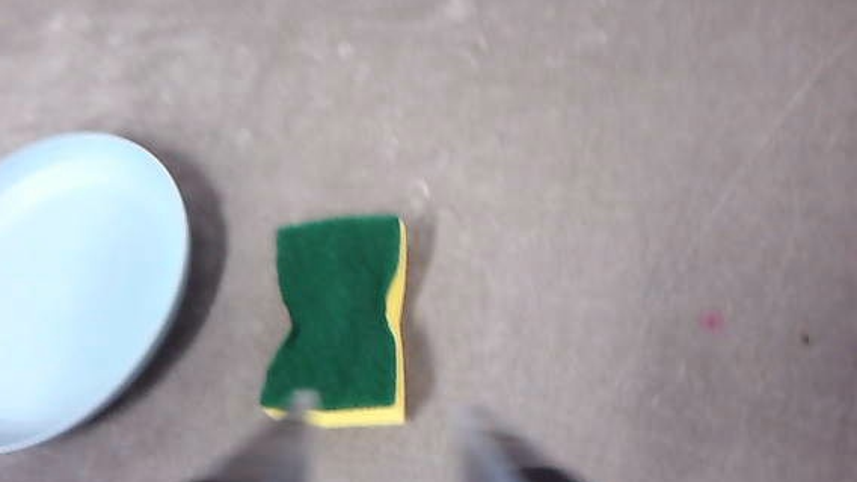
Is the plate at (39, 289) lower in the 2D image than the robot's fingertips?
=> no
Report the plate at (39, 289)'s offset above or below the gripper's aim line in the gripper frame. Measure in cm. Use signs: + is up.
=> -8
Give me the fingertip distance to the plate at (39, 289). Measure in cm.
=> 36
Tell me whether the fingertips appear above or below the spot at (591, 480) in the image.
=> above
